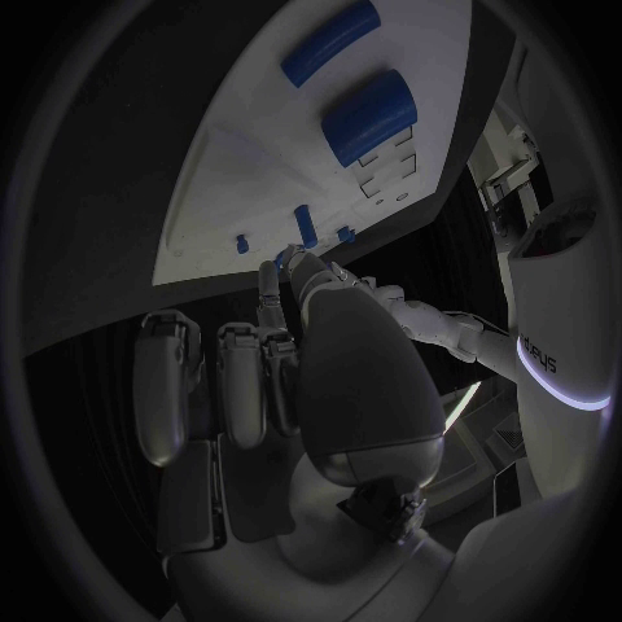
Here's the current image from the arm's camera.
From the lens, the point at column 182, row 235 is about 0.125 metres away.
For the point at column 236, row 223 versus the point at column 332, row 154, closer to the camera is the point at column 332, row 154.
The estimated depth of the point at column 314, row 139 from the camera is 0.111 metres.
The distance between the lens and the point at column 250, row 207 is 0.143 metres.
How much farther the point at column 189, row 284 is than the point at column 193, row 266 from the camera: 0.051 metres.
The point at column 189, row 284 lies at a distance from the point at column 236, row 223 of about 0.180 metres.
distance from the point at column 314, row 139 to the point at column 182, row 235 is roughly 0.129 metres
